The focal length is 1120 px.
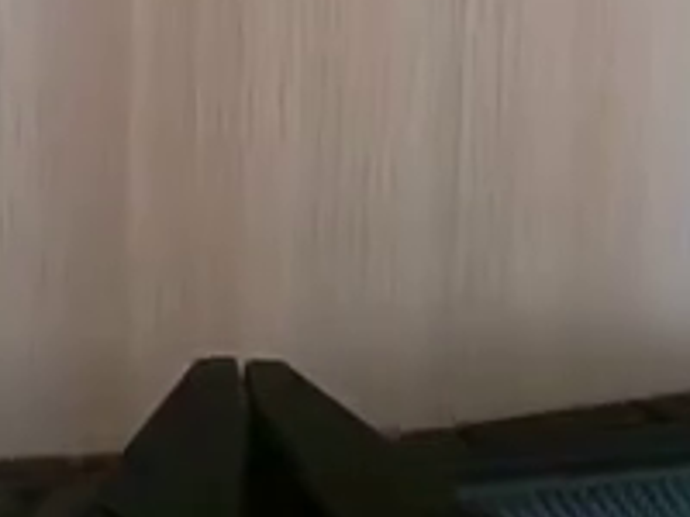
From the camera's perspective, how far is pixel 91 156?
14.6 cm

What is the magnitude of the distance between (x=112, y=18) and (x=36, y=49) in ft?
0.036

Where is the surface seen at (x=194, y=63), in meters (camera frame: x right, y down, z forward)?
(-0.020, -0.026, 0.149)

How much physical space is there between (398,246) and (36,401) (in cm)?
5.4

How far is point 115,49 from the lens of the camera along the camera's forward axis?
0.476ft

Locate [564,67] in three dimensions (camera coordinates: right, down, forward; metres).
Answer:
(0.030, -0.027, 0.166)

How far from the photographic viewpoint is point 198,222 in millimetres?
150

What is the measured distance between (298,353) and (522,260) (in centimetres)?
3.5

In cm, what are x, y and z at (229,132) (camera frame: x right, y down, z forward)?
(-1.6, -1.7, 15.0)

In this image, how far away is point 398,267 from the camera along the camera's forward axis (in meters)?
0.158

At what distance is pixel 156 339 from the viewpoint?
150 mm

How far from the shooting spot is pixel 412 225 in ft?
0.517

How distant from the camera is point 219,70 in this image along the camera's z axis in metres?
0.150

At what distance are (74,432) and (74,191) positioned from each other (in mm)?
33

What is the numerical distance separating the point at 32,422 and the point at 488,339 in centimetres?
6.5

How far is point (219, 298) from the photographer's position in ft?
0.495

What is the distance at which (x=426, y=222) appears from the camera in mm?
158
